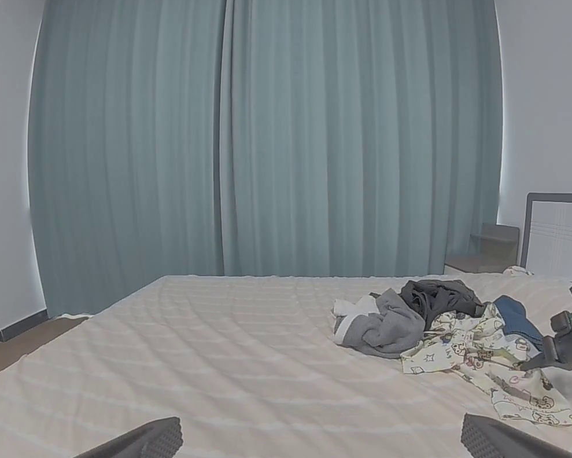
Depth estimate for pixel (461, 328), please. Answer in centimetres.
63.3 cm
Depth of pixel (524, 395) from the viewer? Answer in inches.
15.9 in
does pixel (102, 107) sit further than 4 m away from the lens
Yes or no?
no
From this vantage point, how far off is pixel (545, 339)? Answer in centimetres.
38.0 cm
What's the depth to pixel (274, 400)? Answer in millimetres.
500 mm
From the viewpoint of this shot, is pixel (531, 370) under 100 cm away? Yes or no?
yes
